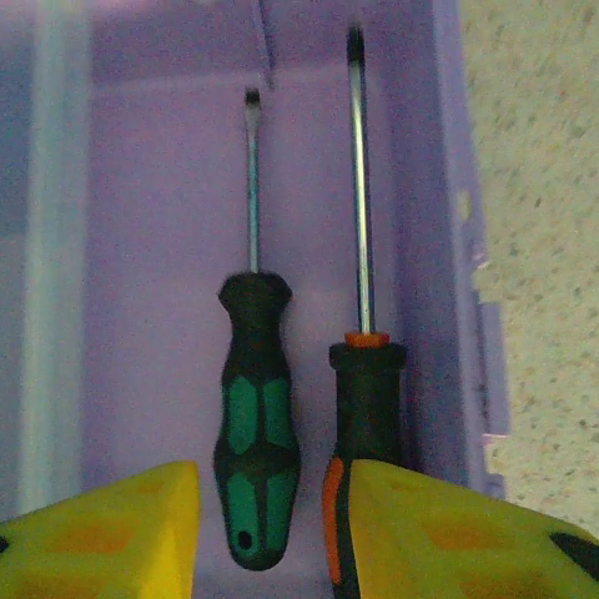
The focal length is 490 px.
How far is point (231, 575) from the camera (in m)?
0.18
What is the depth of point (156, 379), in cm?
19.2
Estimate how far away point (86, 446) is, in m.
0.19
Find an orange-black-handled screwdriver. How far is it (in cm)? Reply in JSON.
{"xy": [365, 387], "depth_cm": 15.3}
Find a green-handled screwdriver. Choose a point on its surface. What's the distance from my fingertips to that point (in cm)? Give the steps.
Where the fingertips would meet: at (273, 485), depth ≈ 9.3 cm
Green-handled screwdriver: at (258, 437), depth ≈ 15.9 cm
Ahead = object depth - fingertip depth = 15.9 - 9.3 = 6.6 cm
Right of the fingertips ≈ -0.4 cm
Down from the fingertips ≈ 0.9 cm
Distance = √(ahead² + right² + down²) = √(6.6² + (-0.4)² + 0.9²) = 6.7 cm
